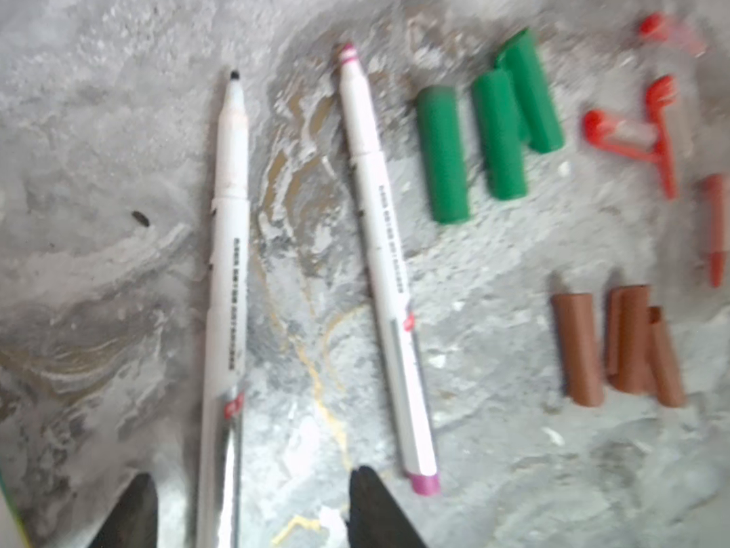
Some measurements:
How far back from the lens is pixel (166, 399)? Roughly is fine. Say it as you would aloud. One hundred nine millimetres.
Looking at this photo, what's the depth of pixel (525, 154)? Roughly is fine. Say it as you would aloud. One hundred eighty-eight millimetres.
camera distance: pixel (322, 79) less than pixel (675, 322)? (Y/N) Y.
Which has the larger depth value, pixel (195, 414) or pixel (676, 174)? Pixel (676, 174).
